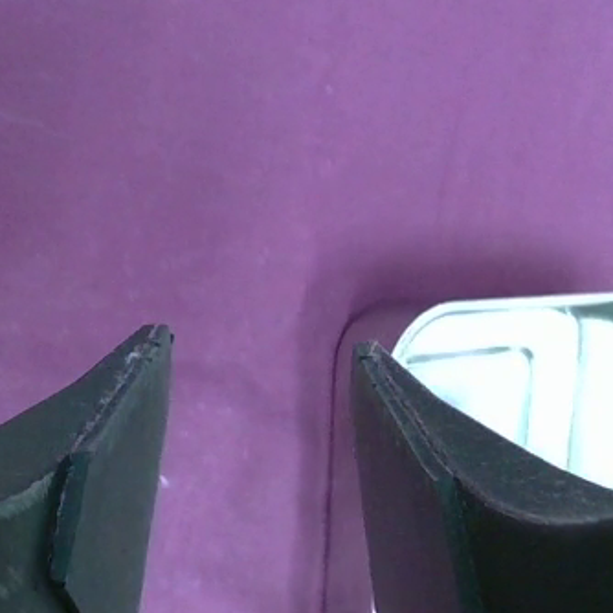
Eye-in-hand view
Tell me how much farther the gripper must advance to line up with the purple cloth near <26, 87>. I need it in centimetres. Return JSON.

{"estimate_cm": 10.8}

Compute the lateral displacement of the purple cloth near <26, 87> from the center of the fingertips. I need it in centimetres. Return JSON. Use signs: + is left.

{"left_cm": 7.8}

